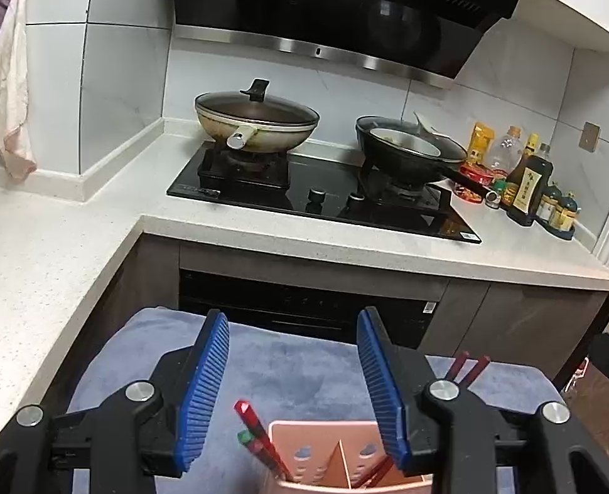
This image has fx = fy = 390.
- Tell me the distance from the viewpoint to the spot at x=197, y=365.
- The camera is 3.7 inches from the spot at x=197, y=365.
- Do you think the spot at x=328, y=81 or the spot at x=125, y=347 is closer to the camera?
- The spot at x=125, y=347, it seems.
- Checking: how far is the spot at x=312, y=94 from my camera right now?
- 46.3 inches.
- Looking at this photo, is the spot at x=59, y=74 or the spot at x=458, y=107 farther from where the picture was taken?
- The spot at x=458, y=107 is the more distant one.
